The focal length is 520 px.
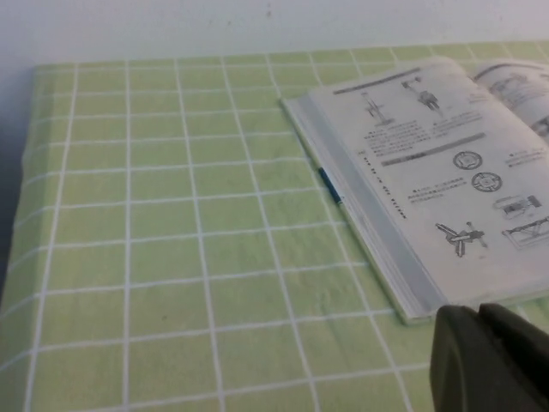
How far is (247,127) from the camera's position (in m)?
0.465

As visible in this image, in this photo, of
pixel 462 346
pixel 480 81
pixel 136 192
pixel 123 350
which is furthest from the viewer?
pixel 480 81

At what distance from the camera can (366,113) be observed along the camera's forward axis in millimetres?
470

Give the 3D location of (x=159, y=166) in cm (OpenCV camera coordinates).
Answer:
(-8.9, -3.7, 41.2)

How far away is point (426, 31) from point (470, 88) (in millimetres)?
171

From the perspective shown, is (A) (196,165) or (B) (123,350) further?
(A) (196,165)

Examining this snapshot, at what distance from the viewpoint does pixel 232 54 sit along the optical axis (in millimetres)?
564

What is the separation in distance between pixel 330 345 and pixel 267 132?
22.2cm

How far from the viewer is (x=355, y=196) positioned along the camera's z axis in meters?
0.395

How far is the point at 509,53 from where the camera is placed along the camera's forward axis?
64.2cm

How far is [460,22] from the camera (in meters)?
0.622

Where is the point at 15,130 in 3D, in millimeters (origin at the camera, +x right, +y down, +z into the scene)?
(-269, -87, 550)

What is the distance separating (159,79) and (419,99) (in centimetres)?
25.0

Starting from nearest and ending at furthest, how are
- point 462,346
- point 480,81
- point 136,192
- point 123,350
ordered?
1. point 462,346
2. point 123,350
3. point 136,192
4. point 480,81

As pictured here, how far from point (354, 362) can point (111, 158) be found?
24.9 cm

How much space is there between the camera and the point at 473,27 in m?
0.633

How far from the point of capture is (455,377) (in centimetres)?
8.1

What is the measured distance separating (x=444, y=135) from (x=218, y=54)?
0.260 metres

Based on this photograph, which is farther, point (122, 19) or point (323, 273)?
point (122, 19)

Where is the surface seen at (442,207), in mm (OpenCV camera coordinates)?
(124, -4, 379)

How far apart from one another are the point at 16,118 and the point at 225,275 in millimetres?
345

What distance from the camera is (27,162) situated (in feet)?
1.360

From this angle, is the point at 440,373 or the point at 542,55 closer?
the point at 440,373
